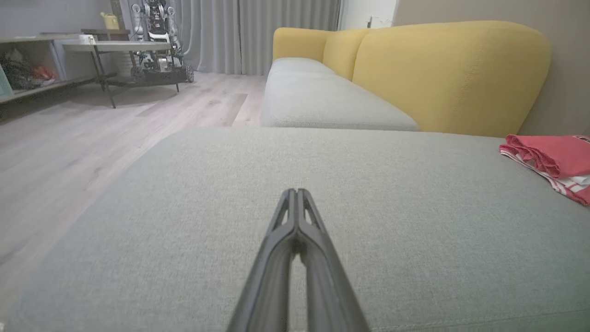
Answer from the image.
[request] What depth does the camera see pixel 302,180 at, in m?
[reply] 0.354 metres.
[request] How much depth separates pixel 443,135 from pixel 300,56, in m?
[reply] 2.031 metres.
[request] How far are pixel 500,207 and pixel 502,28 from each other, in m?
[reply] 0.636 metres.
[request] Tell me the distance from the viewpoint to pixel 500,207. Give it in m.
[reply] 0.324 metres.
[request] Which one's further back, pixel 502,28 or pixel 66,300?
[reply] Pixel 502,28.
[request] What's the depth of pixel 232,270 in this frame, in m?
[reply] 0.231 metres.
